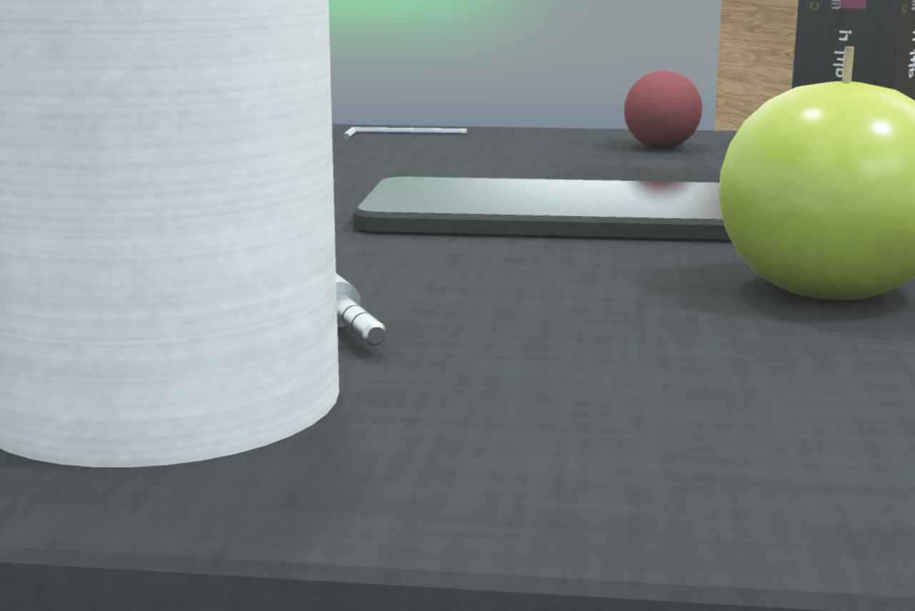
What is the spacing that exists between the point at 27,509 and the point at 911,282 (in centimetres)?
27.3

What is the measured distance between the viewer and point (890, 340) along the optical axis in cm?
32.6

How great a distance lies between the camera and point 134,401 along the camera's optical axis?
0.24 metres

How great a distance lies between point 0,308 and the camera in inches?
9.59

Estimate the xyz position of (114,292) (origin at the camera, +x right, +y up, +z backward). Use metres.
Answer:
(-0.066, 0.003, -0.236)

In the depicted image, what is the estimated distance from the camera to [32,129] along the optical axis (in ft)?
0.75

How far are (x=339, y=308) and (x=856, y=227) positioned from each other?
0.14 m

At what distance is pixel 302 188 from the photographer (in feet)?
0.83

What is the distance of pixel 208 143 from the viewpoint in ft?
0.77

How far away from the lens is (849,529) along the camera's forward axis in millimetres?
220

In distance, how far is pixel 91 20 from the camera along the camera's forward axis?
22.2 cm

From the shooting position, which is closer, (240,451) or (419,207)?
(240,451)

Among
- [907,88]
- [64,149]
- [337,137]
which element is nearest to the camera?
[64,149]

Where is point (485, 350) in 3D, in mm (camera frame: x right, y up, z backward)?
(7, -12, -318)

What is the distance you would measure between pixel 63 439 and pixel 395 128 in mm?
463

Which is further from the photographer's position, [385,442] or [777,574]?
[385,442]

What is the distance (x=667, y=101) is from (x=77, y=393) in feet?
1.42
